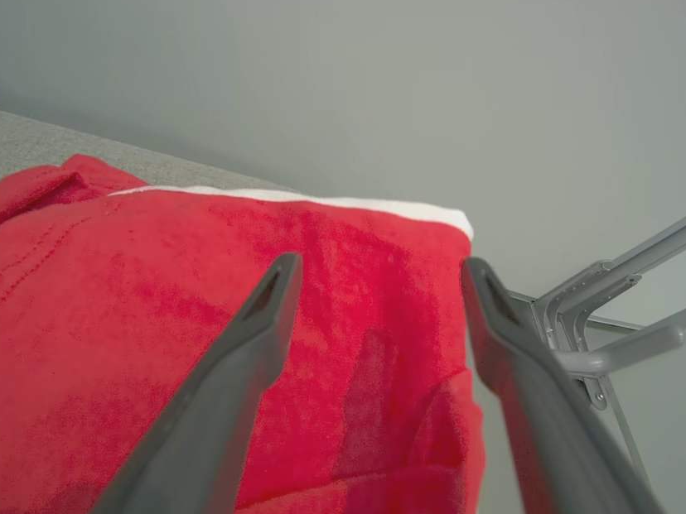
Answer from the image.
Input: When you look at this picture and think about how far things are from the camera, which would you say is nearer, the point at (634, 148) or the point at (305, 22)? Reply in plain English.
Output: The point at (305, 22).
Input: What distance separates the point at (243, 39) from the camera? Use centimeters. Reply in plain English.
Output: I'd estimate 43.5 cm.
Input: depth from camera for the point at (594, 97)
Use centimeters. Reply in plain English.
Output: The depth is 47.7 cm.
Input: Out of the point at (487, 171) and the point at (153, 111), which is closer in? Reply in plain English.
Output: The point at (153, 111) is in front.
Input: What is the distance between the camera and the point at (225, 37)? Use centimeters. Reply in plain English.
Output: About 43.3 cm.
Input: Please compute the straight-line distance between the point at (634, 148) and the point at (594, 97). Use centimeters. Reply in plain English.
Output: Approximately 11.3 cm.
